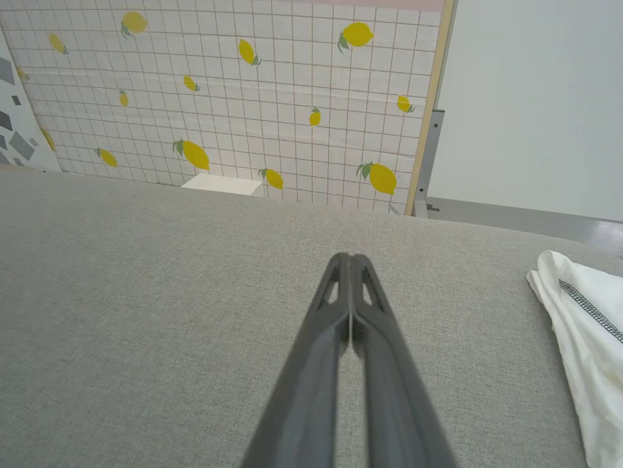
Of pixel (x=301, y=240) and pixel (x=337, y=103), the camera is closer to pixel (x=301, y=240).
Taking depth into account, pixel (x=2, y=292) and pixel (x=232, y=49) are seventy-six centimetres apart.
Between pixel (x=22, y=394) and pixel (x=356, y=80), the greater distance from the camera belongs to pixel (x=356, y=80).
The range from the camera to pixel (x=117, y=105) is one hundred four centimetres.
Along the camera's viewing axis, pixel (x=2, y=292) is thirty-one centimetres out.
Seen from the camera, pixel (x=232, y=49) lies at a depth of eighty-five centimetres.
